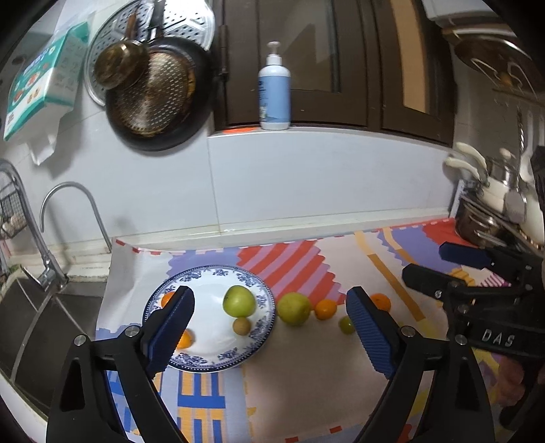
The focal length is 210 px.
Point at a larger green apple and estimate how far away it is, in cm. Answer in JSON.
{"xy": [293, 308], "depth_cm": 26.9}
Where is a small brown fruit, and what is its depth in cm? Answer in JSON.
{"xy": [242, 326], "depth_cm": 26.7}
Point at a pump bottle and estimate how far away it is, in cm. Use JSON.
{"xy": [274, 91], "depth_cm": 32.3}
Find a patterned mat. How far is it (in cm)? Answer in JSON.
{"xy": [340, 375], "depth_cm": 21.0}
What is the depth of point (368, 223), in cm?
47.5
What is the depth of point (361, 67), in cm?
35.0
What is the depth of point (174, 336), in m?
0.08
